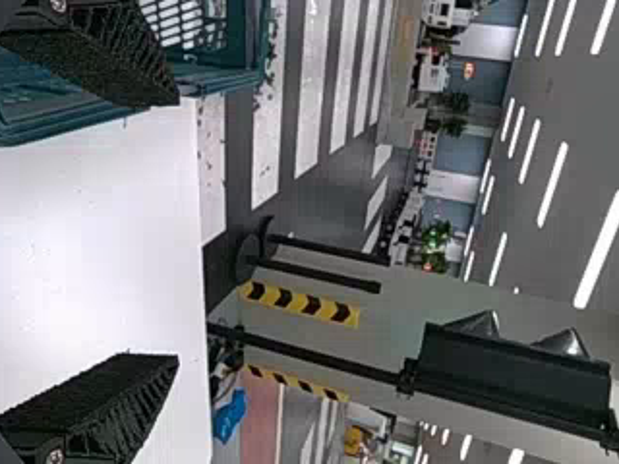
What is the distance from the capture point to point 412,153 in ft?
43.23

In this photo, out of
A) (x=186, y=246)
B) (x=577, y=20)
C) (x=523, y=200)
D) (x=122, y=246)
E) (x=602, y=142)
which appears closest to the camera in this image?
(x=122, y=246)

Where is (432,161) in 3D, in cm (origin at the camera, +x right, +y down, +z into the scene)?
(422.6, -242.8, 1414.1)

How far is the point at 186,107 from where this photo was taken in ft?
1.92

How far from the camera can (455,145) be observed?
45.189 ft

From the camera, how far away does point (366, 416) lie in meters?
8.98

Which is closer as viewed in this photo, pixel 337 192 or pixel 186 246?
pixel 186 246

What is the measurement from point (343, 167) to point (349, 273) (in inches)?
77.07

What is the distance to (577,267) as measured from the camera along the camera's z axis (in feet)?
13.81

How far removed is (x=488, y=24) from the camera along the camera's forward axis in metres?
12.56

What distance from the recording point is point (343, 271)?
10.409ft

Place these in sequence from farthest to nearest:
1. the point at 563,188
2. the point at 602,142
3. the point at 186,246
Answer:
the point at 563,188
the point at 602,142
the point at 186,246

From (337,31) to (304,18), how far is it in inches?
31.50

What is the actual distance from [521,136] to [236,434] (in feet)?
27.97

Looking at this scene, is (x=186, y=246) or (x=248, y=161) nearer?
(x=186, y=246)

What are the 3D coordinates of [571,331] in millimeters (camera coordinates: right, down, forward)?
(1153, 439, 1763)

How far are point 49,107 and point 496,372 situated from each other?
176.0 cm

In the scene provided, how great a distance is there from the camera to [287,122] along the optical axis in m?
2.93

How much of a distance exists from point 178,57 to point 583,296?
14.563 ft

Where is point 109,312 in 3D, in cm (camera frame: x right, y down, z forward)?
(-24.4, 9.8, 52.8)

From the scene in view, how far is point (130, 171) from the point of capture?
1.681ft

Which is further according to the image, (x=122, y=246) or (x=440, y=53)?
(x=440, y=53)

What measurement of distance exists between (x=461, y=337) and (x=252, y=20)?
5.133 feet
